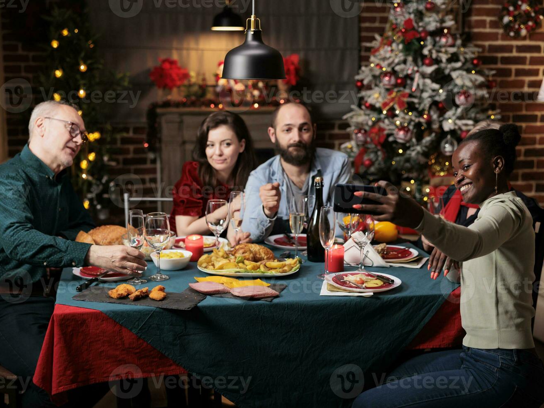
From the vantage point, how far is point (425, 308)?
1746 mm

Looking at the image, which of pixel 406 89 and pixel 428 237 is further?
pixel 406 89

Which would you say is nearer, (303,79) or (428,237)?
(428,237)

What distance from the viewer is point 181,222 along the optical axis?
9.66 ft

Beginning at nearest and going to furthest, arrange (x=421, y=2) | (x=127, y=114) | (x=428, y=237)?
1. (x=428, y=237)
2. (x=421, y=2)
3. (x=127, y=114)

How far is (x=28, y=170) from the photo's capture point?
2256 millimetres

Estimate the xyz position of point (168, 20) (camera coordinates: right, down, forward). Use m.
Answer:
(-1.00, -1.78, 5.51)

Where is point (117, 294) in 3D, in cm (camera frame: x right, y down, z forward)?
(-46, 27, 168)

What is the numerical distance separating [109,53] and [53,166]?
11.3 ft

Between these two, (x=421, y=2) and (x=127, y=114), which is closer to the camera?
(x=421, y=2)

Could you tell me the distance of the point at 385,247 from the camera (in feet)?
7.24

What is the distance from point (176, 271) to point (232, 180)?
1113 millimetres

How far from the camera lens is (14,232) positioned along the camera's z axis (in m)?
2.00

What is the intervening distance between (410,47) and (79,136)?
3.04 meters

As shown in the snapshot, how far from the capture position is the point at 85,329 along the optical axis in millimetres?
1604

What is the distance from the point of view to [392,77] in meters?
4.50

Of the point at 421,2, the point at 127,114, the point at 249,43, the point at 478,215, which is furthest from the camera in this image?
the point at 127,114

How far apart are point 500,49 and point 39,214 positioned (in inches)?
174

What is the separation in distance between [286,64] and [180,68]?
1.02 m

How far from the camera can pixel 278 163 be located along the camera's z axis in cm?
278

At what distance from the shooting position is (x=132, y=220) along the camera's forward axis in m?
1.92

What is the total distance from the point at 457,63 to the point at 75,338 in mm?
3795

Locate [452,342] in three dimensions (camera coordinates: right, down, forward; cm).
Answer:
(57, 44, 181)
